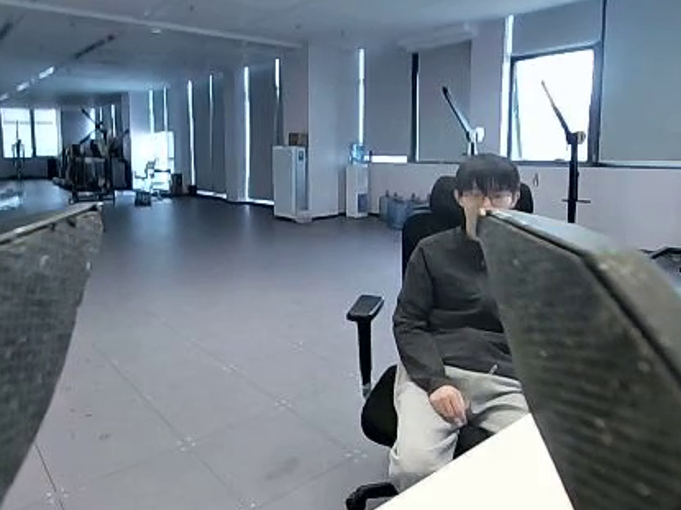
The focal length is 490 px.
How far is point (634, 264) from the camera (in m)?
0.065
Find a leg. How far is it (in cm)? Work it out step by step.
Pixel: (424, 448)
Opposite edges: (398, 428), (457, 432)
Size in the image = √((457 − 398)² + (432 − 428)²) = 59 px
Real size ≈ 14.2 cm
Distance from the camera = focal length × real size / size in the image = 490 × 14.2 / 59 = 117.9 cm
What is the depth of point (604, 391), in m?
0.061
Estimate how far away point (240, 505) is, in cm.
156.0
